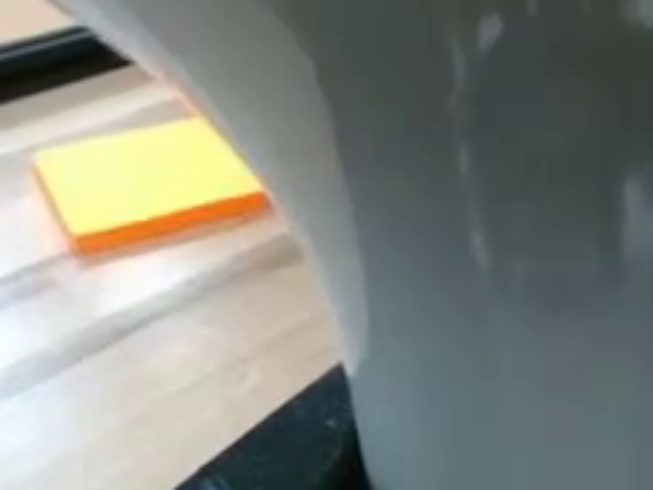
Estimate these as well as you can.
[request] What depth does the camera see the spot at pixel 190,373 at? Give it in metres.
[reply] approx. 0.25 m
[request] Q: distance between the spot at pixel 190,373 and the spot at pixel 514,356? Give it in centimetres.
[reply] approx. 19 cm
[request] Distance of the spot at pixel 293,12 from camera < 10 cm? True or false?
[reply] true
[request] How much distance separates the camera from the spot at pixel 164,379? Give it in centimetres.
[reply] approx. 24 cm
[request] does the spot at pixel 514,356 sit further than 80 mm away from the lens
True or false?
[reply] false
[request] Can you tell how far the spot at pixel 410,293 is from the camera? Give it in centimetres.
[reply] approx. 6 cm
